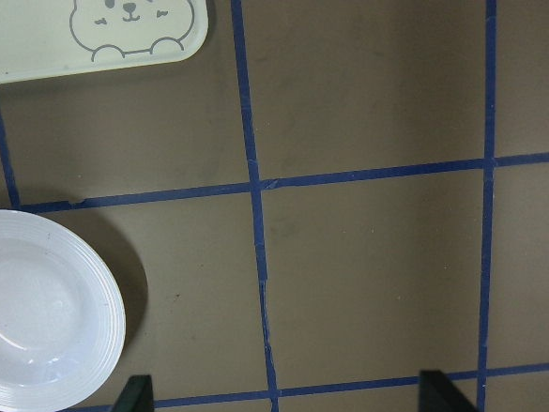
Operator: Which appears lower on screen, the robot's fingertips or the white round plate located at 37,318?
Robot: The robot's fingertips
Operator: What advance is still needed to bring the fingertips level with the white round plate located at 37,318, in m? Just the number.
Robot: 0.305
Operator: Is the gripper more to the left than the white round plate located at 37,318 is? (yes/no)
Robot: No
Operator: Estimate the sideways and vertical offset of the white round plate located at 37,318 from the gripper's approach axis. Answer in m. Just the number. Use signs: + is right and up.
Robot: -0.245, -0.071
